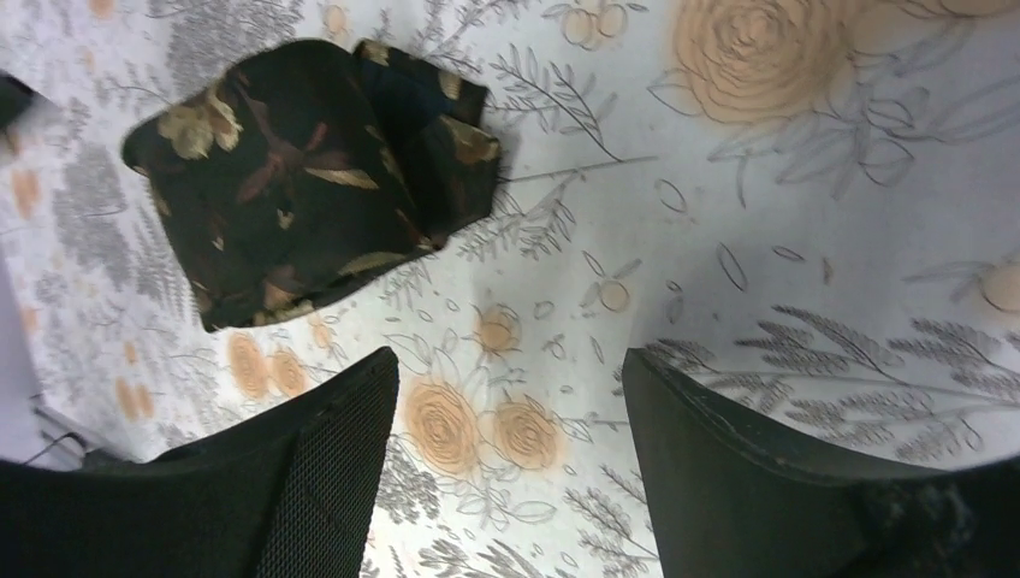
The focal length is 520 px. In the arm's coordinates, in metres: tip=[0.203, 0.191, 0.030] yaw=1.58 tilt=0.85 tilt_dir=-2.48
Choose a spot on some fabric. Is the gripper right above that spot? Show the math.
Fabric: at (298, 210)
Going straight down, the gripper lands at: (558, 335)
Error right in the image ≈ -0.052 m
Error up in the image ≈ 0.042 m
Image right, in the arm's axes = (cos(yaw), sin(yaw)) = (cos(1.58), sin(1.58)) = (-0.009, 1.000)
Image up, in the arm's axes = (-sin(yaw), cos(yaw)) = (-1.000, -0.009)
Move = error right * image right + error up * image up = -0.052 * (-0.009, 1.000) + 0.042 * (-1.000, -0.009) = (-0.042, -0.052) m
Target = tip + move = (0.203, 0.191) + (-0.042, -0.052) = (0.161, 0.139) m
Length of the move = sqrt((-0.042)^2 + (-0.052)^2) = 0.067 m
Lined up (within 0.02 m)? 0.067 >= 0.02, so no
